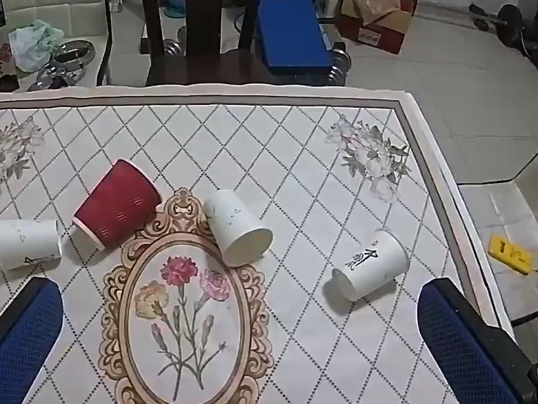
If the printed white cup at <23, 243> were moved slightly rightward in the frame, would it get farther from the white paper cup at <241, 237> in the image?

No.

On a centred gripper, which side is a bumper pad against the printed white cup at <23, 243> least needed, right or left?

Right.

